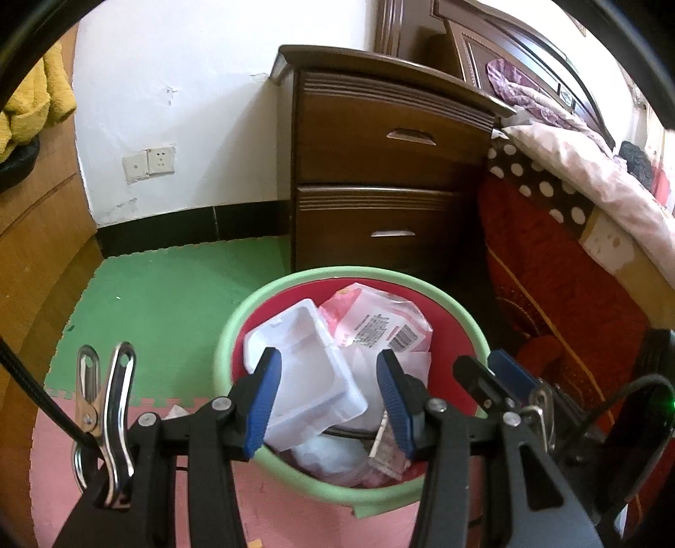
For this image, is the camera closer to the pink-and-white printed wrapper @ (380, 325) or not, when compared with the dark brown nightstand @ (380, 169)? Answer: Yep
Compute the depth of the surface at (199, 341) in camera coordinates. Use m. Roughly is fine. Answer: 0.50 m
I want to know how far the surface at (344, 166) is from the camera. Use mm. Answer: 384 mm
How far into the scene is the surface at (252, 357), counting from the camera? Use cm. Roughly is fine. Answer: 21 cm
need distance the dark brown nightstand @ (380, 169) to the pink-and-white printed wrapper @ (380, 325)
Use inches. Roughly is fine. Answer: 11 in
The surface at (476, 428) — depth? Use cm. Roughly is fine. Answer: 7 cm
